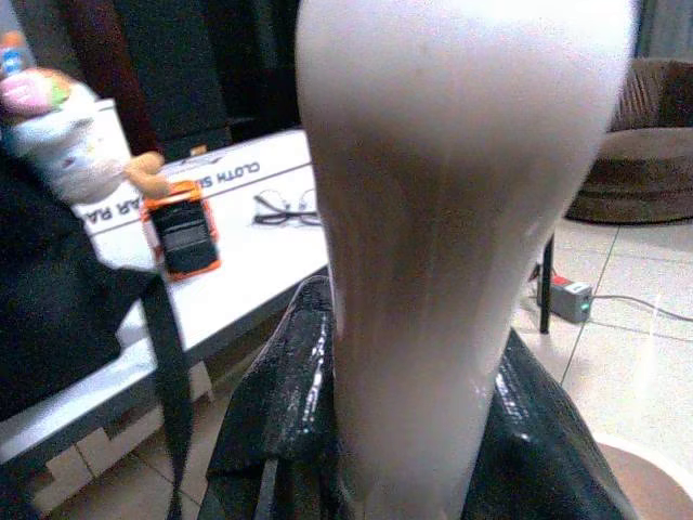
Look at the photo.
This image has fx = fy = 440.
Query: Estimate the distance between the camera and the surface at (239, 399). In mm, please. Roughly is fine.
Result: Somewhere near 60 millimeters.
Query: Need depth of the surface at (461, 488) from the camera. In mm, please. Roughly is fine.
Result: About 59 millimeters.
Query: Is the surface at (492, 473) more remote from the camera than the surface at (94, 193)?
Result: no
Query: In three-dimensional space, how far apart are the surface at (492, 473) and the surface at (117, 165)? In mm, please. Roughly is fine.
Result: Somewhere around 364 millimeters.
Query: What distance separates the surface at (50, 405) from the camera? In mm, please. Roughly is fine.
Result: Approximately 317 millimeters.
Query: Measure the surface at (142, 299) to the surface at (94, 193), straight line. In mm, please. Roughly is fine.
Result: roughly 93 millimeters
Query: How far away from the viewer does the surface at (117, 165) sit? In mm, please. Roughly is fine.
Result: 341 millimeters or so.
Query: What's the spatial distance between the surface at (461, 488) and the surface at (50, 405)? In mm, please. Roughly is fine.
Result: Roughly 356 millimeters.
